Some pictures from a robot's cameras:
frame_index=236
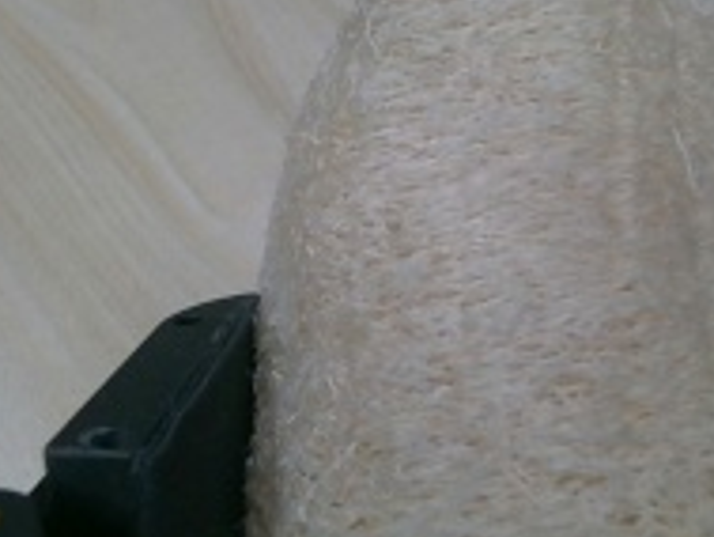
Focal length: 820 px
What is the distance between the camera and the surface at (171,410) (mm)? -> About 74 millimeters
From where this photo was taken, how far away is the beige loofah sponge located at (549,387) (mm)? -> About 70 millimeters
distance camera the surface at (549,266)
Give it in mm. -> About 76 millimeters
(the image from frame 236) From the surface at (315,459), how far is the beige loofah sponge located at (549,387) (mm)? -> About 22 millimeters
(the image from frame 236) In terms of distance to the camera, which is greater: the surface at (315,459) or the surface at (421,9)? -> The surface at (421,9)
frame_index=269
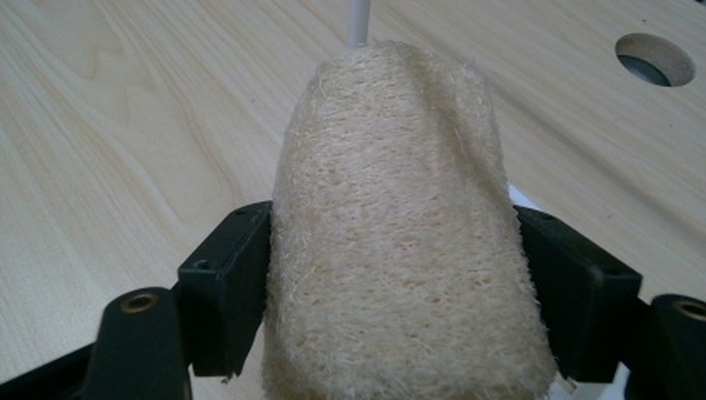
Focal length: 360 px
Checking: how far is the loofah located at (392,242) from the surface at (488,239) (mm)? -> About 21 millimeters
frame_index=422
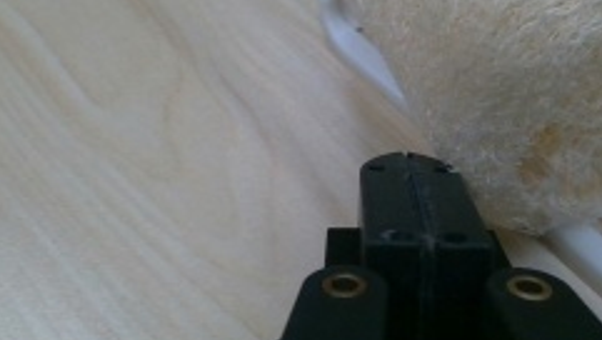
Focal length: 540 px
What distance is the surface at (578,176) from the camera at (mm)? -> About 106 millimeters
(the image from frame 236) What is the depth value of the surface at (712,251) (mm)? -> About 78 millimeters
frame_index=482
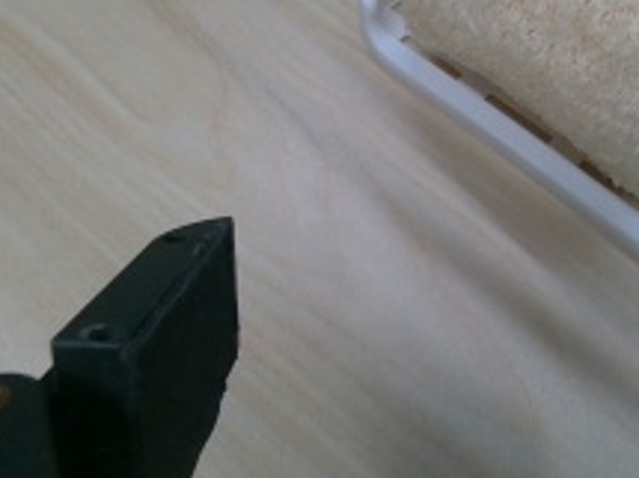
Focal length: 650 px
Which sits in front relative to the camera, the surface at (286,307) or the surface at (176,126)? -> The surface at (286,307)
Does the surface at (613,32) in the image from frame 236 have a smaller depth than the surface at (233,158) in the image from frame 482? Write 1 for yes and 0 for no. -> 1
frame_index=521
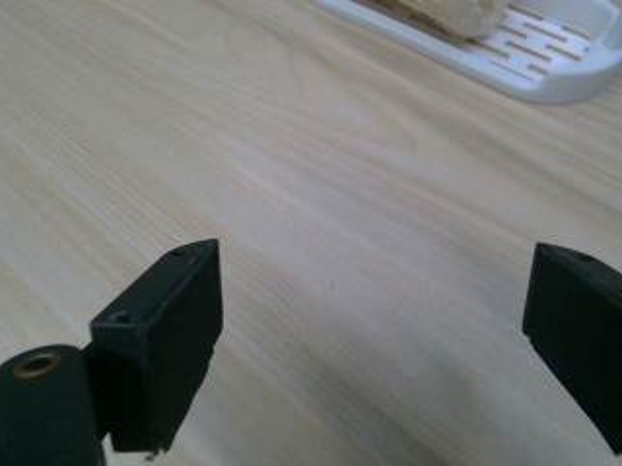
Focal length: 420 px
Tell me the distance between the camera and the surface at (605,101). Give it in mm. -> About 174 millimeters
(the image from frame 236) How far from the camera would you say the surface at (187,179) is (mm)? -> About 197 millimeters
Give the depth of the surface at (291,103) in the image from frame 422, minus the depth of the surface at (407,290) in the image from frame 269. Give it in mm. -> 81 millimeters
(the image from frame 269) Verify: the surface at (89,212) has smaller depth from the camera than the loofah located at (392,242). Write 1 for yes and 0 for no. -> 0
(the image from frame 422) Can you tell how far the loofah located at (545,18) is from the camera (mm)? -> About 85 millimeters
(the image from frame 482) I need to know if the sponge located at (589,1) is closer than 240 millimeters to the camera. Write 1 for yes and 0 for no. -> 1
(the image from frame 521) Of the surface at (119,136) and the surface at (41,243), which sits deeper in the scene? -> The surface at (119,136)
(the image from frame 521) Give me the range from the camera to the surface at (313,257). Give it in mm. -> About 147 millimeters
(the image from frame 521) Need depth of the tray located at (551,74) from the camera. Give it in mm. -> About 166 millimeters
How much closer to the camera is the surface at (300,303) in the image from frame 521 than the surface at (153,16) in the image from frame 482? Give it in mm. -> 62 millimeters
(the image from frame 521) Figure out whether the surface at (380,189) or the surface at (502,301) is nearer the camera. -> The surface at (502,301)
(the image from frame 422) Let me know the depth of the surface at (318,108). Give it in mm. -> About 148 millimeters
